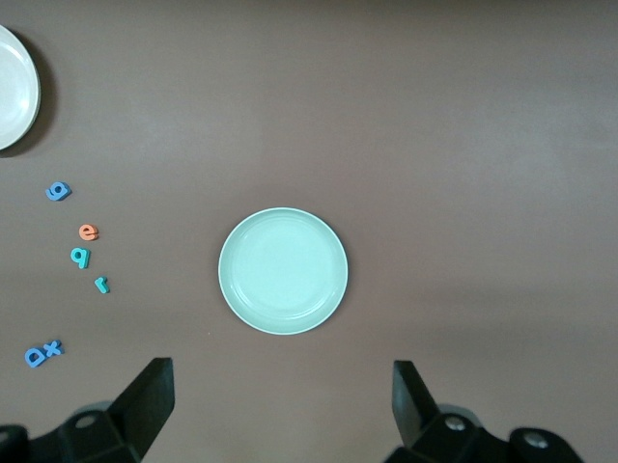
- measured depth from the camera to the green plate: 23 in.
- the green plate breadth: 8 in.
